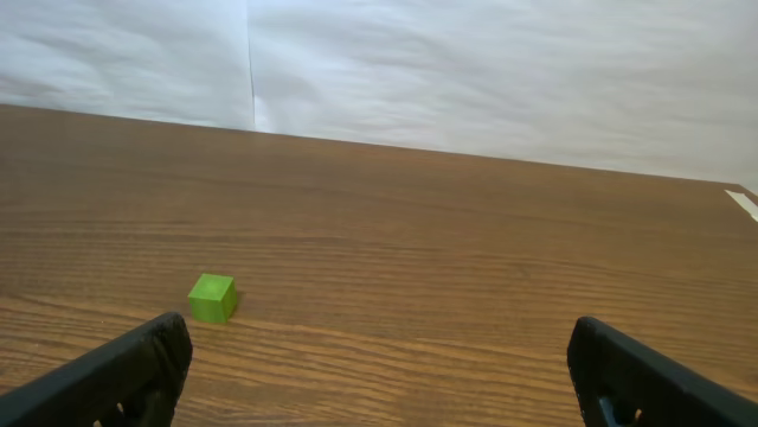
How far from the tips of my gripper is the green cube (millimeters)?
approx 235mm
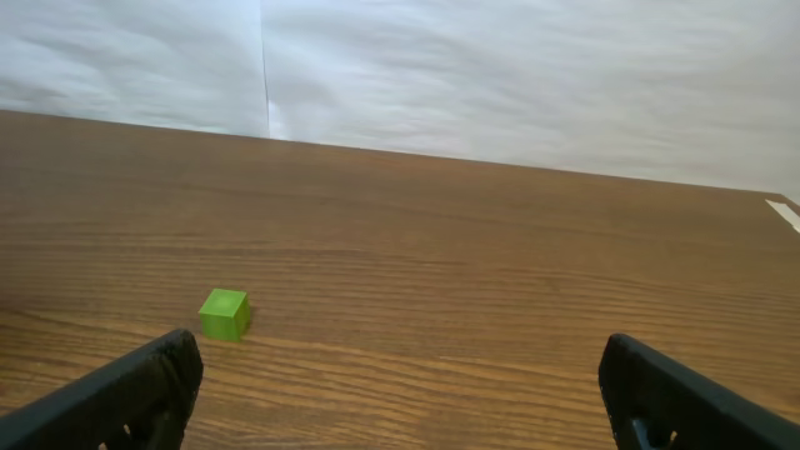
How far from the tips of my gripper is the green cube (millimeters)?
approx 234mm
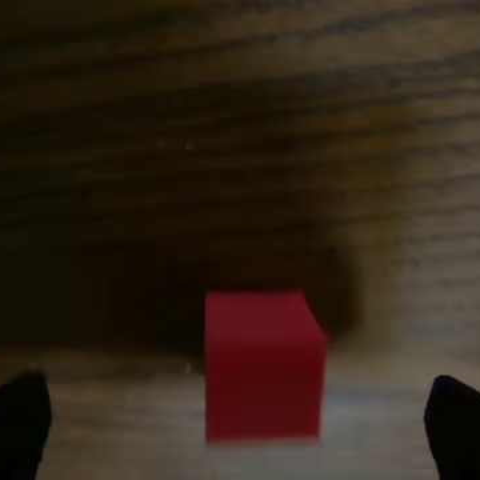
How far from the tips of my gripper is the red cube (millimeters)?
approx 13mm
